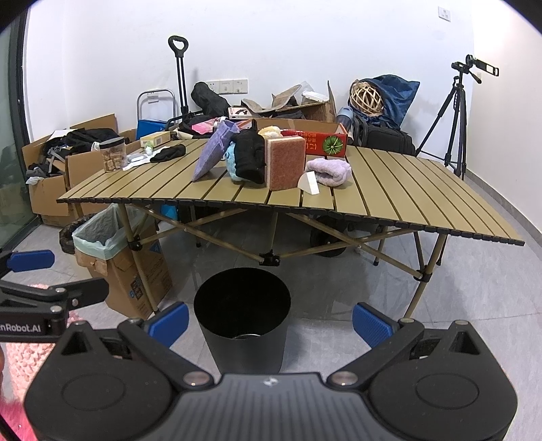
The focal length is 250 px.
Of the spot at pixel x=437, y=313 and the spot at pixel x=391, y=249, which lies nearer to the camera? Answer in a sentence.
The spot at pixel x=437, y=313 is nearer.
What's the distance from my viewpoint to the spot at pixel x=132, y=112 in centimeters? Tell me briefly.
Roughly 137.8 centimetres.
How far is the spot at pixel x=390, y=303 located from the spot at pixel x=391, y=249 in centimeters? Answer in a sentence.
My estimate is 37.4 centimetres.
Between the spot at pixel x=390, y=303 and the spot at pixel x=86, y=372, which is nearer the lens? Answer in a sentence.
The closer one is the spot at pixel x=86, y=372.
Where along the depth axis is the spot at pixel x=153, y=341, counting from the camera in centimeters? Answer in a sentence.
The camera is 7.1 centimetres from the spot at pixel x=153, y=341.
Next, the distance between the spot at pixel x=86, y=372 and the spot at pixel x=294, y=75. Report lengths in centimeters. Answer in a sentence.
My estimate is 152.7 centimetres.
Distance of the spot at pixel x=294, y=75 from the lens in centimeters? Tell me briefly.
119.1 centimetres from the camera.
How far does the spot at pixel x=437, y=313 sit from the spot at pixel x=132, y=112 in centimeters? Answer in a sentence.
It's about 209.7 centimetres.
